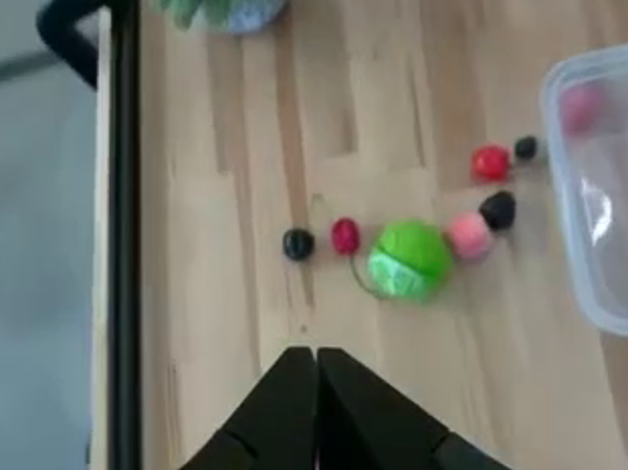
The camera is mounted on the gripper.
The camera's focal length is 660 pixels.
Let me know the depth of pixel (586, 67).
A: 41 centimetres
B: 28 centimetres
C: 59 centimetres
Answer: A: 41 centimetres
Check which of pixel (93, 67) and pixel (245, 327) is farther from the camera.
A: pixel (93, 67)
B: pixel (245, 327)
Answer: A: pixel (93, 67)
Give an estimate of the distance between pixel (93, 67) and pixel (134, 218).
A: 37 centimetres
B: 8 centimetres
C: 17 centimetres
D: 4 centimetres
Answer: C: 17 centimetres
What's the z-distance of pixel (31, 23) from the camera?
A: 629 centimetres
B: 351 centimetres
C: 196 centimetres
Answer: C: 196 centimetres
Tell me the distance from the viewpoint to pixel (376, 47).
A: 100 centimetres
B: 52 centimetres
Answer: B: 52 centimetres
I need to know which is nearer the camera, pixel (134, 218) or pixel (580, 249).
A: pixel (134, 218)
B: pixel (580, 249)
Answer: B: pixel (580, 249)
